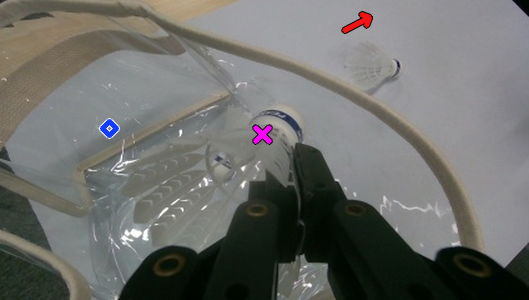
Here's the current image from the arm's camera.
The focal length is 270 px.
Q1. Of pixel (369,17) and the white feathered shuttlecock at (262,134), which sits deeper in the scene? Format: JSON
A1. {"value": "pixel (369,17)"}

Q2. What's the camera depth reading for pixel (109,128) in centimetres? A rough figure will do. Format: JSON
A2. {"value_cm": 31}

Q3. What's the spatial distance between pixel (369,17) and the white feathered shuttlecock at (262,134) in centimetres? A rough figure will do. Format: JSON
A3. {"value_cm": 39}

